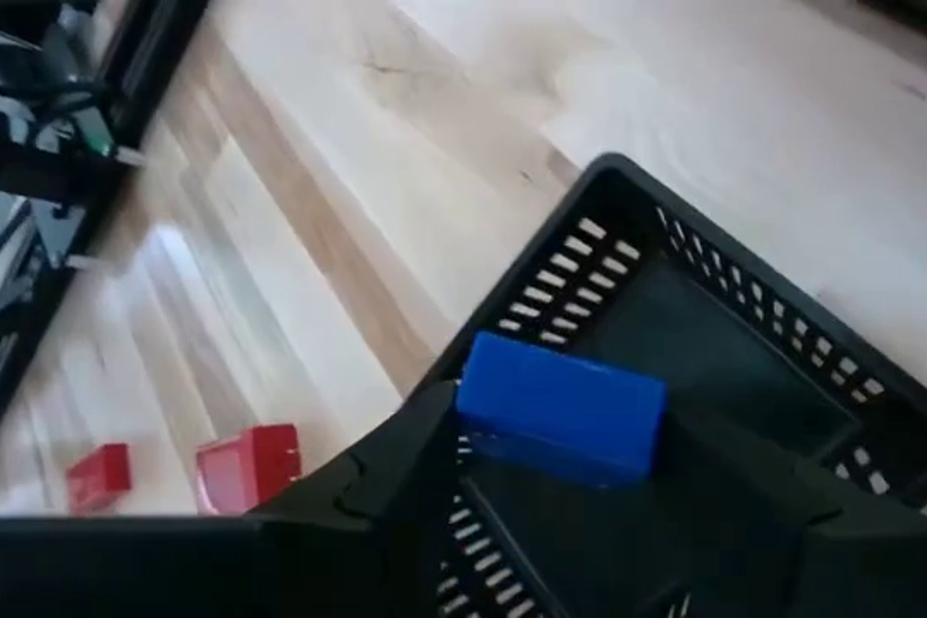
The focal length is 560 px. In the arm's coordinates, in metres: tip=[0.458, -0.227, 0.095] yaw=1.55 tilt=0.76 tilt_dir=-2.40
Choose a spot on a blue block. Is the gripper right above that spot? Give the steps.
Blue block: at (562, 407)
Going straight down, the gripper lands at: (555, 407)
Error right in the image ≈ 0.010 m
Error up in the image ≈ 0.000 m
Image right, in the arm's axes = (cos(yaw), sin(yaw)) = (cos(1.55), sin(1.55)) = (0.021, 1.000)
Image up, in the arm's axes = (-sin(yaw), cos(yaw)) = (-1.000, 0.021)
Move = error right × image right + error up × image up = 0.010 × (0.021, 1.000) + 0.000 × (-1.000, 0.021) = (0.000, 0.010) m
New position = tip + move = (0.458, -0.227) + (0.000, 0.010) = (0.458, -0.217) m
Distance to move = √(0.000² + 0.010²) = 0.010 m
Lined up (within 0.02 m)? 0.010 < 0.02, so yes
